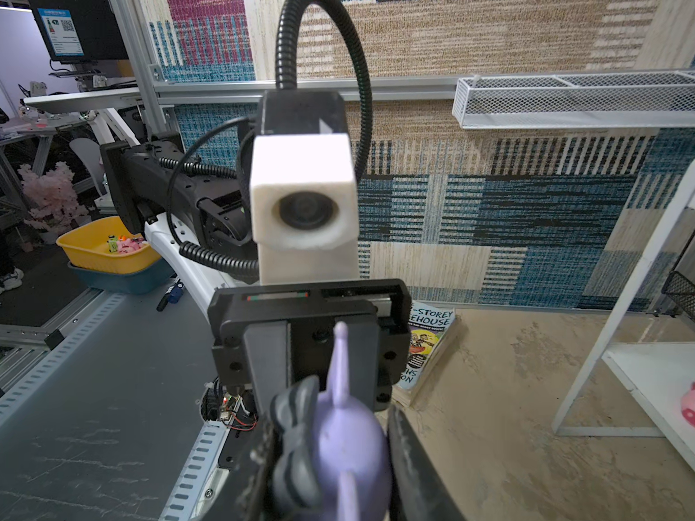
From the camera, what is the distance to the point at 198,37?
50.9cm

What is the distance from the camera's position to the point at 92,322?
0.633 m

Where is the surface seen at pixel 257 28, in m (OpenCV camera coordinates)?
(-0.151, -0.360, 0.497)

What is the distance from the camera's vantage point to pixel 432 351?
0.514m

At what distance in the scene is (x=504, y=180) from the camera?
58.9 centimetres

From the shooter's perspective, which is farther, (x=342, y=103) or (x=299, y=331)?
(x=299, y=331)

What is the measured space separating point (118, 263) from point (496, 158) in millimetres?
797

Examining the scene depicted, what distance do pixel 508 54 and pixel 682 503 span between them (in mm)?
595

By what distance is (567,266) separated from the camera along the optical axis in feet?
2.182

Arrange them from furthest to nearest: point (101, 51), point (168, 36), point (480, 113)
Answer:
point (101, 51) → point (168, 36) → point (480, 113)

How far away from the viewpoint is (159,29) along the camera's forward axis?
1.668 ft

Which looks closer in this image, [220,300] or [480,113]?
[220,300]

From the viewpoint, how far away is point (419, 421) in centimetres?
45.9

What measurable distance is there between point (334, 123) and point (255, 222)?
38 millimetres

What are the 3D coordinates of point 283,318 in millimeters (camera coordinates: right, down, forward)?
(-29, 25, 135)

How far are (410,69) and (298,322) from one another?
50.8 centimetres

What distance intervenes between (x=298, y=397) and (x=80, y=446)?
0.559m

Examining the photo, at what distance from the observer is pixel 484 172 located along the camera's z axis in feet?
1.918

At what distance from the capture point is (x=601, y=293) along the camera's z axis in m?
0.690

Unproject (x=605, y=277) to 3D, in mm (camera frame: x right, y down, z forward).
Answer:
(540, 33, 668)

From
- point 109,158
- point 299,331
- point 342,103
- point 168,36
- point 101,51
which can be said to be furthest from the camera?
point 101,51

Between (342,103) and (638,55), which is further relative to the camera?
(638,55)

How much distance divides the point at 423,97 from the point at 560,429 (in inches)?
20.00
